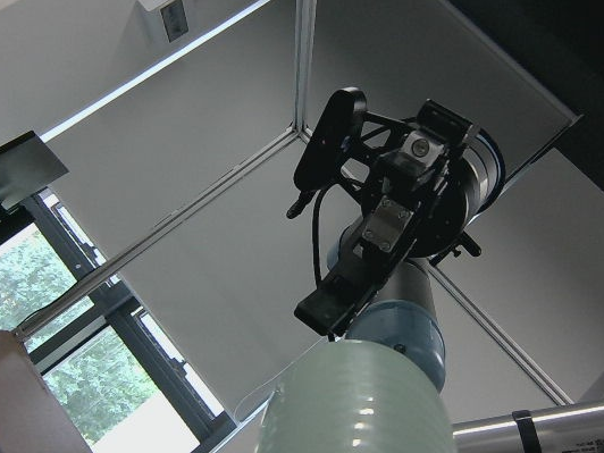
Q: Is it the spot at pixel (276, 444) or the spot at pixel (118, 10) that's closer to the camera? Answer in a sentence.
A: The spot at pixel (276, 444) is nearer the lens.
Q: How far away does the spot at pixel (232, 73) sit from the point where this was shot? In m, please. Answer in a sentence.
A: It's 2.98m away.
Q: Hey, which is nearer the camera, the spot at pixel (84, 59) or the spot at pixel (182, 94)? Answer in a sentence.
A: The spot at pixel (84, 59) sits closer.
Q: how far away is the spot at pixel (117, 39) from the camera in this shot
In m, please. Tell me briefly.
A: Depth: 2.58m.
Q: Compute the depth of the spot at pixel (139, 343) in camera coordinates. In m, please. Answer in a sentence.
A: I'd estimate 2.62m.
